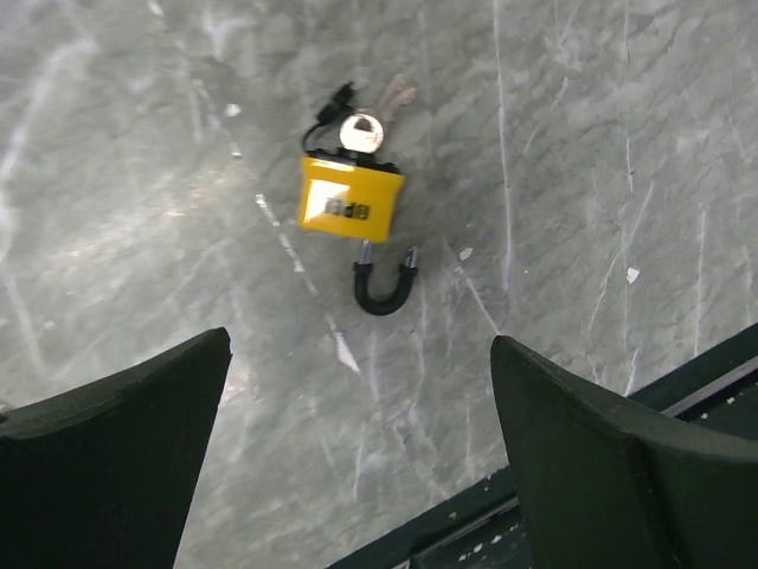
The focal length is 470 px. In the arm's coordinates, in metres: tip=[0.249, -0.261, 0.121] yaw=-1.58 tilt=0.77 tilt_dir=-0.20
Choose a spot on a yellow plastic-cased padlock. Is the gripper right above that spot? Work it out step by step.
Yellow plastic-cased padlock: at (348, 198)
Spot straight below the gripper: (332, 295)
Gap right in the picture ≈ 0.006 m
Gap up in the picture ≈ 0.050 m
Picture right, in the arm's axes = (cos(yaw), sin(yaw)) = (cos(-1.58), sin(-1.58)) = (-0.009, -1.000)
Picture up, in the arm's axes = (-sin(yaw), cos(yaw)) = (1.000, -0.009)
Move = gap right × picture right + gap up × picture up = 0.006 × (-0.009, -1.000) + 0.050 × (1.000, -0.009) = (0.050, -0.006) m
New position = tip + move = (0.249, -0.261) + (0.050, -0.006) = (0.299, -0.267) m
Length of the move = √(0.050² + (-0.006)²) = 0.050 m
Lined up (within 0.02 m)? 0.050 ≥ 0.02, so no
